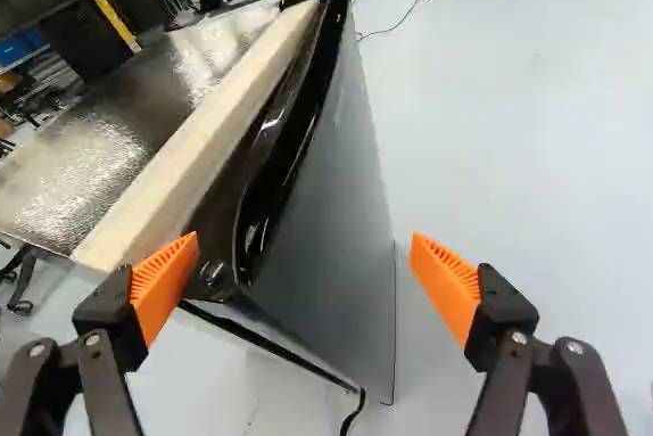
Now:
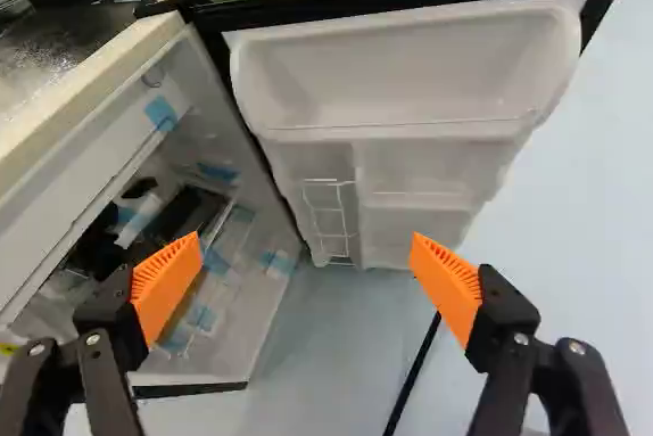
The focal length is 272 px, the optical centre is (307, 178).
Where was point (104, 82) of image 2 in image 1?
[290, 44]
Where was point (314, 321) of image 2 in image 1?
[415, 316]
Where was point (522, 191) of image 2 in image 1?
[597, 162]
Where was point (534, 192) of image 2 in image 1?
[609, 162]
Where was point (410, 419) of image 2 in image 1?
hidden
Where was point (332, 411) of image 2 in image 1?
[461, 407]
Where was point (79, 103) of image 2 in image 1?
[280, 56]
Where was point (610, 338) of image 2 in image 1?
out of view
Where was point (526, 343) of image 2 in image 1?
on the gripper
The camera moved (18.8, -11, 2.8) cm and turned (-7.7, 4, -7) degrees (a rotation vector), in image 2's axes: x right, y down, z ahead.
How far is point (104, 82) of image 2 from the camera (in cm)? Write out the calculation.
Match in image 1: (290, 44)
Lens distortion: small
Without the rotation = (290, 44) rotated by (7.7, -4, 7) degrees = (289, -8)
Shift in x = 289 - 104 = 185 px
Pixels from centre = 289 - 307 = -18 px
Depth = (focal length × move right - pixels from centre × move ahead) / shift = (272 × 18.8 - (-18) × 2.8) / 185 = (5113.6 - (-50.4)) / 185 = 5164 / 185 = 27.9 cm
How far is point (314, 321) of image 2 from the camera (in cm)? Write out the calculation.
Match in image 1: (415, 316)
Lens distortion: small
Without the rotation = (415, 316) rotated by (7.7, -4, 7) degrees = (374, 280)
Shift in x = 374 - 314 = 60 px
Pixels from centre = 374 - 307 = 67 px
Depth = (focal length × move right - pixels from centre × move ahead) / shift = (272 × 18.8 - 67 × 2.8) / 60 = (5113.6 - 187.6) / 60 = 4926 / 60 = 82.1 cm
